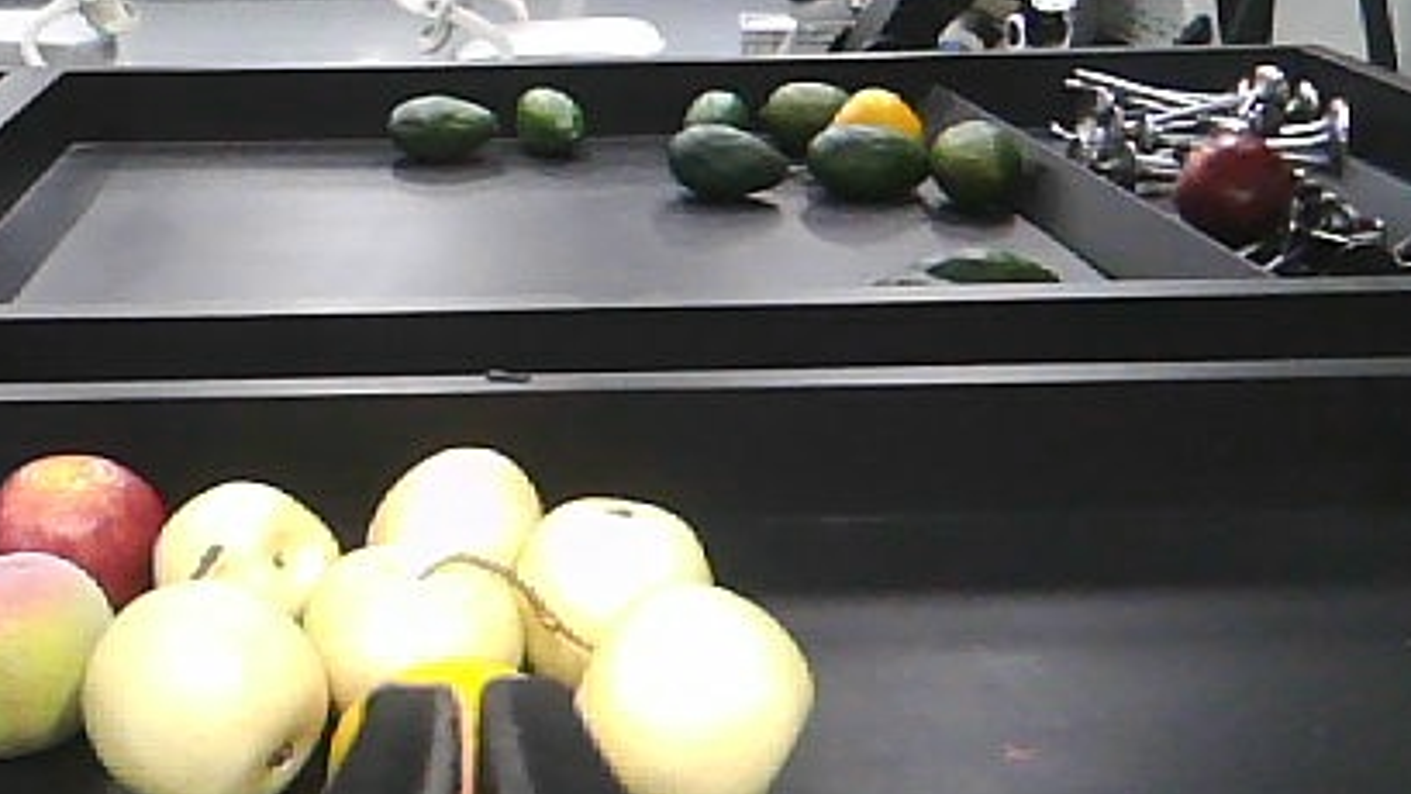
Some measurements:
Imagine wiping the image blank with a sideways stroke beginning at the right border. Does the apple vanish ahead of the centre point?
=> No.
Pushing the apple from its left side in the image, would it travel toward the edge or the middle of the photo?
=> The middle.
